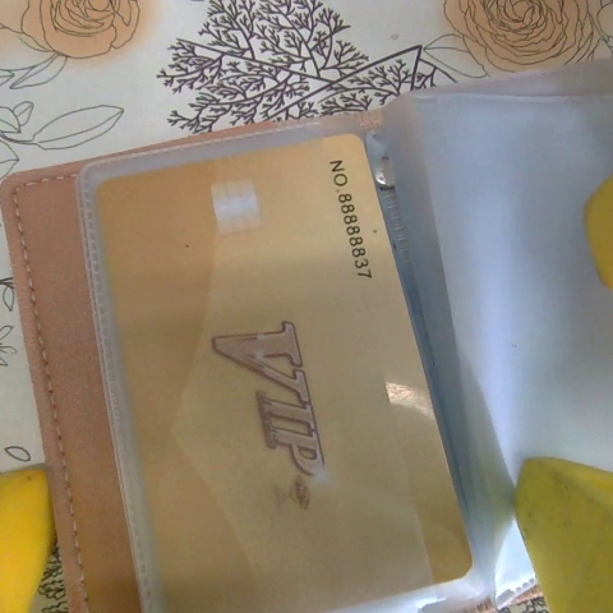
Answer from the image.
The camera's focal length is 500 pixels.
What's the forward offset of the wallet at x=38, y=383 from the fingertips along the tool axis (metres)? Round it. 0.01 m
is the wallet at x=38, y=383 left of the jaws Yes
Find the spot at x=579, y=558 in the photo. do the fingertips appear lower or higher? Higher
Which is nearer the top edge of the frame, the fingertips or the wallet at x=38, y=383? The wallet at x=38, y=383
